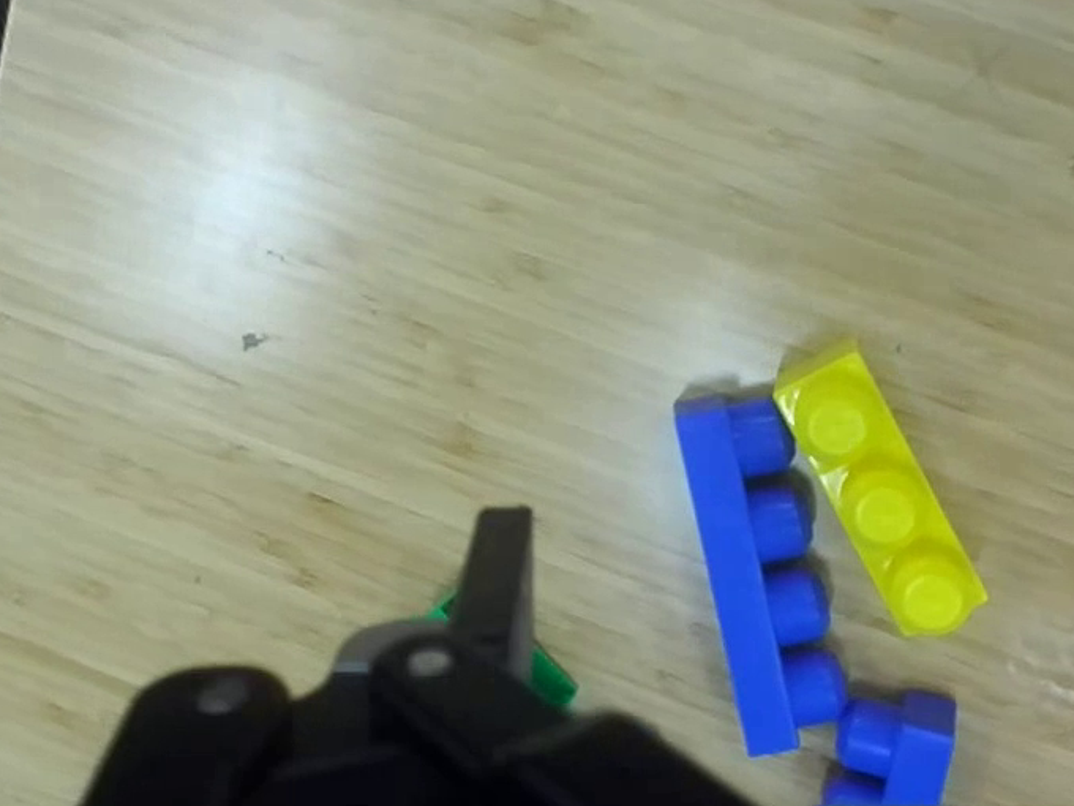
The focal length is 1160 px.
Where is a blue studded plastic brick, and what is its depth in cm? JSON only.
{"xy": [754, 517], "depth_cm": 39.4}
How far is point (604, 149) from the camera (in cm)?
41.2
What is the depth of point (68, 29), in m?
0.440
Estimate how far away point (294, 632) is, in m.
0.475
